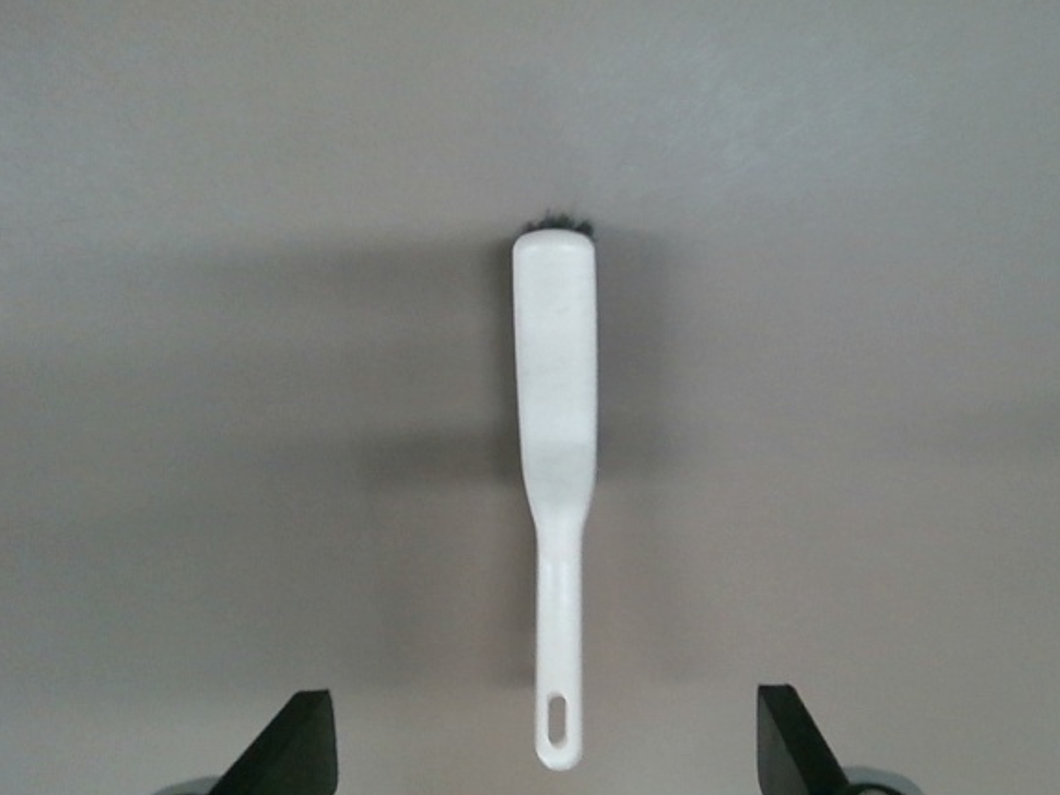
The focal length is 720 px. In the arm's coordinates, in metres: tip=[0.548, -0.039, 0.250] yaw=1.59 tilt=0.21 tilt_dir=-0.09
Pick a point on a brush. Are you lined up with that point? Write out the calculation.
Brush: pixel (555, 269)
Spot straight below the gripper: (577, 431)
Gap right in the image ≈ -0.009 m
Gap up in the image ≈ 0.078 m
Image right, in the arm's axes = (cos(yaw), sin(yaw)) = (cos(1.59), sin(1.59)) = (-0.019, 1.000)
Image up, in the arm's axes = (-sin(yaw), cos(yaw)) = (-1.000, -0.019)
Move = gap right · image right + gap up · image up = -0.009 · (-0.019, 1.000) + 0.078 · (-1.000, -0.019) = (-0.078, -0.010) m
New position = tip + move = (0.548, -0.039) + (-0.078, -0.010) = (0.470, -0.049) m
Length of the move = √((-0.078)² + (-0.010)²) = 0.079 m
Lined up (within 0.02 m)? 0.079 ≥ 0.02, so no
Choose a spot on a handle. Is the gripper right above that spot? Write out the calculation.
Handle: pixel (558, 575)
Spot straight below the gripper: (577, 431)
Gap right in the image ≈ -0.010 m
Gap up in the image ≈ -0.078 m
Image right, in the arm's axes = (cos(yaw), sin(yaw)) = (cos(1.59), sin(1.59)) = (-0.019, 1.000)
Image up, in the arm's axes = (-sin(yaw), cos(yaw)) = (-1.000, -0.019)
Move = gap right · image right + gap up · image up = -0.010 · (-0.019, 1.000) + (-0.078) · (-1.000, -0.019) = (0.078, -0.009) m
New position = tip + move = (0.548, -0.039) + (0.078, -0.009) = (0.626, -0.048) m
Length of the move = √(0.078² + (-0.009)²) = 0.079 m
Lined up (within 0.02 m)? 0.079 ≥ 0.02, so no
